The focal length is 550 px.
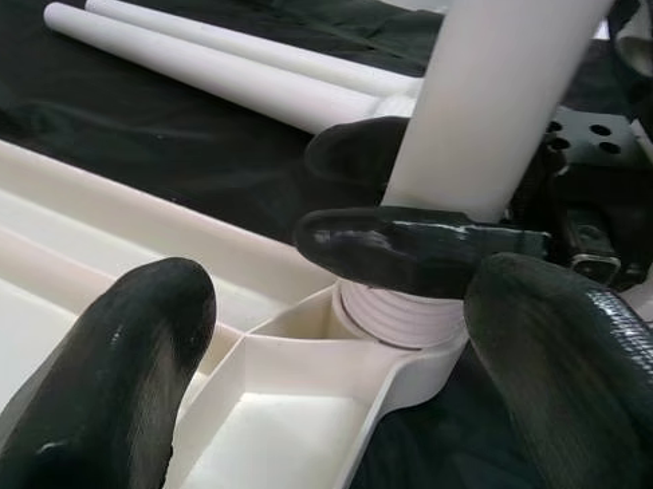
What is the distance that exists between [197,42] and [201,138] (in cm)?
9.5

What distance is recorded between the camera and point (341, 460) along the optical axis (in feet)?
0.646

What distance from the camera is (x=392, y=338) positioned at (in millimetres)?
206

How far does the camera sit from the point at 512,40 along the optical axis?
143 mm

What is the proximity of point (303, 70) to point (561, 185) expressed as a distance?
0.281m

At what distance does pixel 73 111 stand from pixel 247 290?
0.254 metres

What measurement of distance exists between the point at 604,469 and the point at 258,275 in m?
0.197

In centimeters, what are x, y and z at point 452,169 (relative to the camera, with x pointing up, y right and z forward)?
(2.2, 3.7, 16.4)

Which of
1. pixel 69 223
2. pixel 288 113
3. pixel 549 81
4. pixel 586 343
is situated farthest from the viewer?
pixel 288 113

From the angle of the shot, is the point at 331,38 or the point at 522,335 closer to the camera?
the point at 522,335

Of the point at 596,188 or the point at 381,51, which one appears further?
the point at 381,51

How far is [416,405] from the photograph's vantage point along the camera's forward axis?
244 millimetres

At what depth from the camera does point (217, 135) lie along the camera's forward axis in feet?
1.304

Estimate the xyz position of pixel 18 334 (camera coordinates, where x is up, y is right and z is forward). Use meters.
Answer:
(-0.040, -0.137, 0.233)

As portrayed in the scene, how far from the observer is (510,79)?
0.148 metres

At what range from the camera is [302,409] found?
0.701 ft

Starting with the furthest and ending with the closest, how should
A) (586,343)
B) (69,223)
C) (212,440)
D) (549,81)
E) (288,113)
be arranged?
(288,113) → (69,223) → (212,440) → (549,81) → (586,343)

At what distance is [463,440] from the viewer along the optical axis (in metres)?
0.231

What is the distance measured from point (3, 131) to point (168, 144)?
0.126 metres

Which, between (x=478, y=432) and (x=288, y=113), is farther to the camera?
(x=288, y=113)

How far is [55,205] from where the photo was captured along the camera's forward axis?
0.917ft

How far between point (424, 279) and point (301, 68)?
281mm

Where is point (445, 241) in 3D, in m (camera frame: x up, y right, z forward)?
(0.001, 0.034, 0.162)
